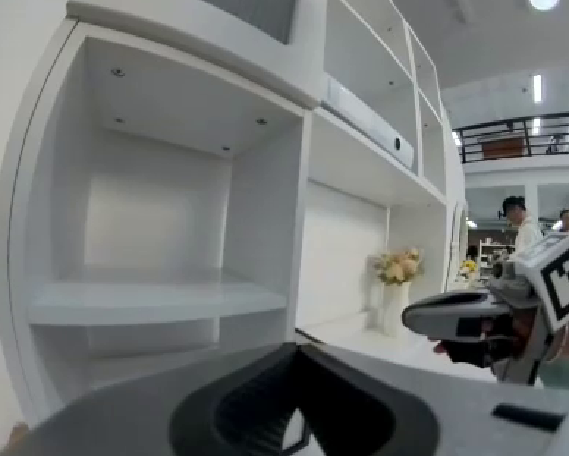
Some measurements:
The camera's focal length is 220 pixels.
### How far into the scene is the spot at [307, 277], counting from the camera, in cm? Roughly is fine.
The depth is 60 cm.

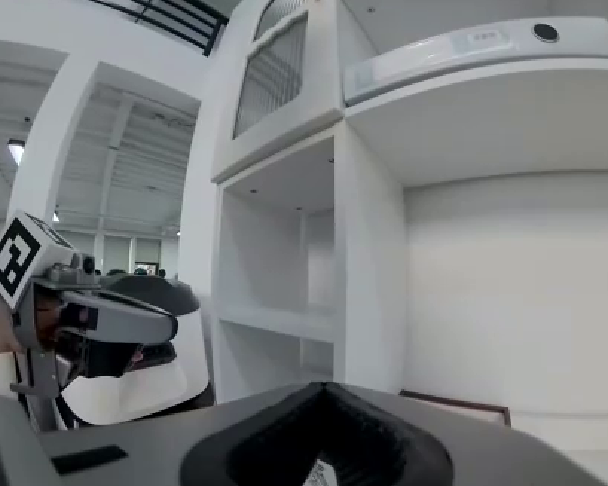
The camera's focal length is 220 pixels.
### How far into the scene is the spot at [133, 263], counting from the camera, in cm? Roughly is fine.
The depth is 443 cm.

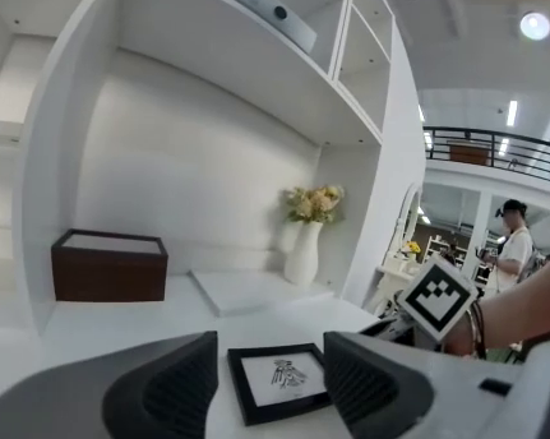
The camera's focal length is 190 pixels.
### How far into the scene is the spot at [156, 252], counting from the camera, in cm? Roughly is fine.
The depth is 32 cm.

